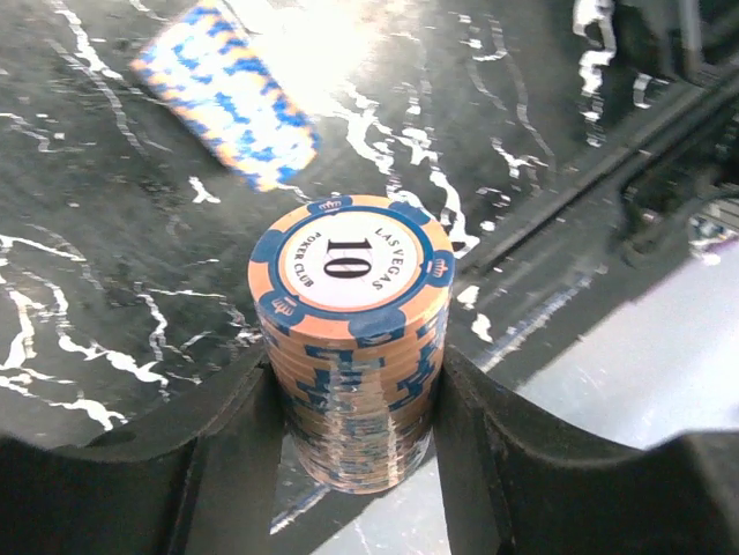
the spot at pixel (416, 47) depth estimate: 8.7in.
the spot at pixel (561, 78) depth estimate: 9.8in.
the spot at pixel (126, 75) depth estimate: 7.5in.
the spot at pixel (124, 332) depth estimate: 9.6in.
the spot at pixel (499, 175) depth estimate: 10.5in.
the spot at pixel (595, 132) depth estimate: 10.7in.
